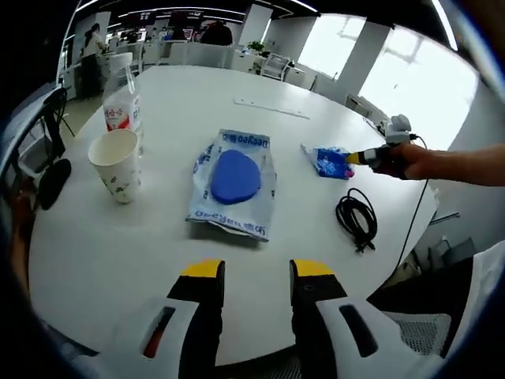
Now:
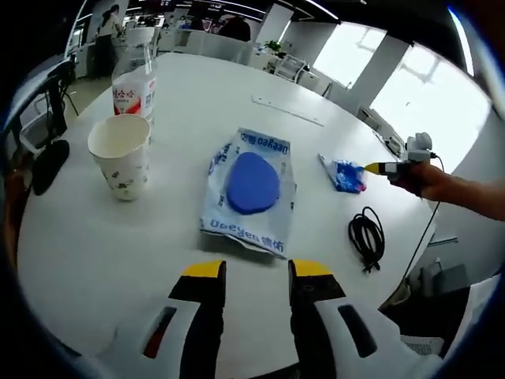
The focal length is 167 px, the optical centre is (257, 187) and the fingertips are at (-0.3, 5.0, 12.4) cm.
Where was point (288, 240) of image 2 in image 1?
[270, 224]
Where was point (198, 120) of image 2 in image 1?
[183, 127]
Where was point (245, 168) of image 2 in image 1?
[227, 165]
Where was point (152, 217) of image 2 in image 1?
[147, 215]
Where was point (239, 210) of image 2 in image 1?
[222, 201]
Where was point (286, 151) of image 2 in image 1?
[266, 145]
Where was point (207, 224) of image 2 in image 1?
[192, 214]
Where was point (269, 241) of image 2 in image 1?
[251, 226]
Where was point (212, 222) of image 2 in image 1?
[197, 212]
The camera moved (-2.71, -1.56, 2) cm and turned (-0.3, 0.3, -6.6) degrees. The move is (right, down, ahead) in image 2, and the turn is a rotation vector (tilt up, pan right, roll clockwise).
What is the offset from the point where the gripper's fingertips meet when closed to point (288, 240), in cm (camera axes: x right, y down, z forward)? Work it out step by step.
In image 1: (270, 224)
Lens distortion: small
Corrected for the turn = (270, 224) rotated by (0.3, -0.3, 6.6) degrees = (265, 224)
Disparity in x = 265 - 288 = -23 px
Pixels from centre = 265 - 257 = 8 px
Depth = (focal length · move right - pixels from centre · move ahead) / disparity = (167 · (-2.71) - 8 · 2) / (-23) = (-452.57 - 16) / (-23) = -468.57 / (-23) = 20.4 cm
Right of the camera ≈ 3.9 cm
Down from the camera ≈ 6.7 cm
Offset = (right, down, depth) - fingertips = (3.9, 6.7, 20.4) - (-0.3, 5.0, 12.4) = (4.2, 1.7, 8.0) cm
Is that point where the fingertips would close? no
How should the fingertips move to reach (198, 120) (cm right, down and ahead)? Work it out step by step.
In image 1: (183, 127)
Lens distortion: too large to triangulate
Depth ≈ 28.9 cm
Right of the camera ≈ -11.5 cm
Down from the camera ≈ -13.0 cm
Offset = (right, down, depth) - fingertips = (-11.5, -13.0, 28.9) - (-0.3, 5.0, 12.4) = (-11.2, -18.0, 16.5) cm
Is that point where the fingertips would close? no
